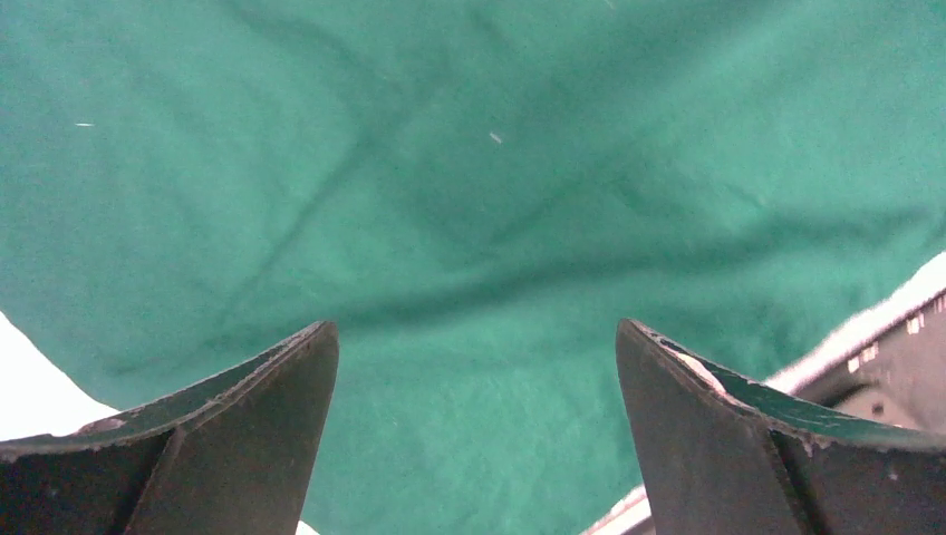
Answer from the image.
lateral gap from the jaws to the cloth at (471, 177) ... 0.2 cm to the left
forward gap from the fingertips along the approach axis to the cloth at (471, 177) ... 11.8 cm
